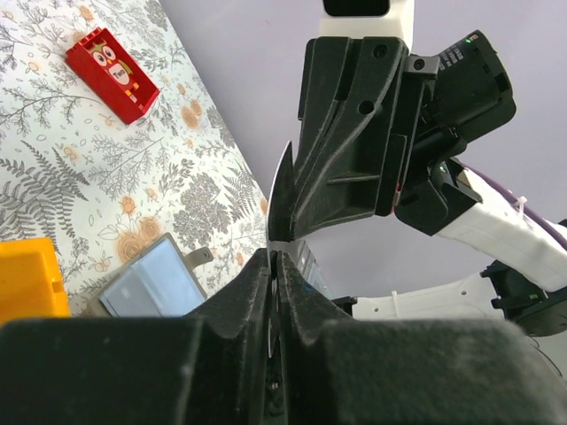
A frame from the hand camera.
Need the left-right offset of the red block at pixel (97, 57) wrt the fingertips. Reply in plain English.
8.4 inches left to line up with the red block at pixel (97, 57).
After going 30 inches forward, am I still short of the red block at pixel (97, 57)? True or false?
false
